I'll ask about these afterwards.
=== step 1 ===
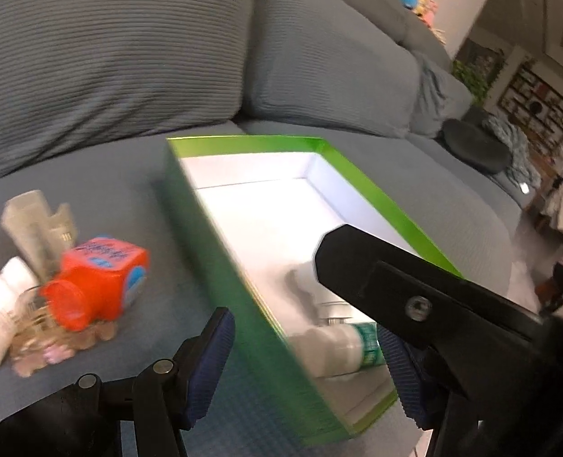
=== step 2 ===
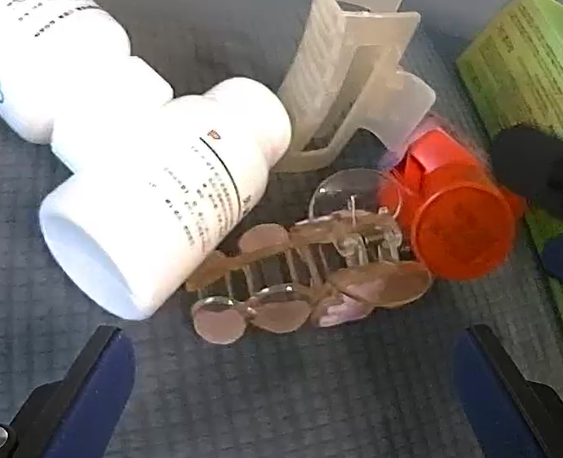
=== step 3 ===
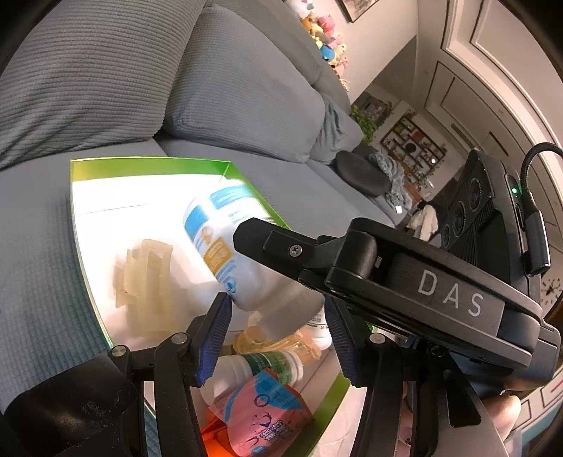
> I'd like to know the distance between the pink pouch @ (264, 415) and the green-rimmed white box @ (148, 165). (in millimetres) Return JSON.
{"result_mm": 236}
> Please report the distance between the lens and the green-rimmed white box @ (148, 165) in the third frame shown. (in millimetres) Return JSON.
{"result_mm": 185}
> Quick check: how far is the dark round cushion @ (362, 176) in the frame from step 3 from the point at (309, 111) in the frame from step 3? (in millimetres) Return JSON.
{"result_mm": 655}
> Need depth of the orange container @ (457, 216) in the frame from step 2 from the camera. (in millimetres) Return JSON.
{"result_mm": 154}
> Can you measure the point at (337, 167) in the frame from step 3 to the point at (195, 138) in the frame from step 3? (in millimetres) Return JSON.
{"result_mm": 948}
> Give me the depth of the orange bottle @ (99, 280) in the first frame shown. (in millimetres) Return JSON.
{"result_mm": 142}
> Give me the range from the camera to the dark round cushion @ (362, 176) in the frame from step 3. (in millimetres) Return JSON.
{"result_mm": 1199}
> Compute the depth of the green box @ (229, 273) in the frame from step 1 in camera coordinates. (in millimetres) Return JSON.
{"result_mm": 170}
